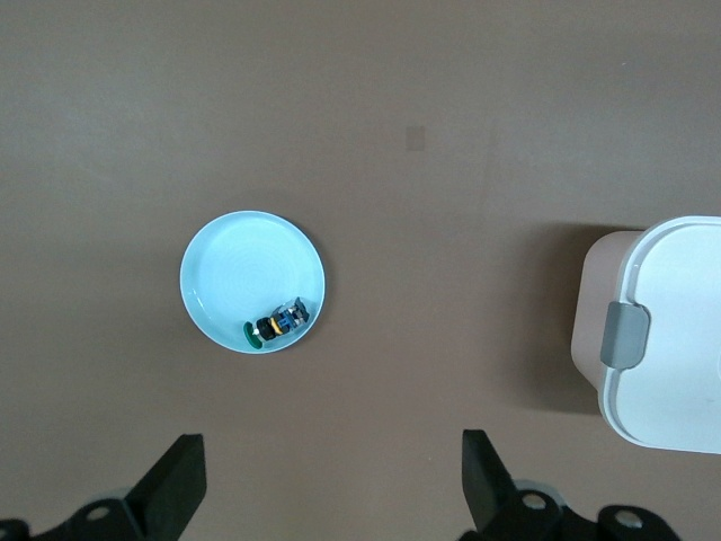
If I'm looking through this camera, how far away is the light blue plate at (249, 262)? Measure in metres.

0.566 metres.

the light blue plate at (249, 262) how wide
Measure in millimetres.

185 millimetres.

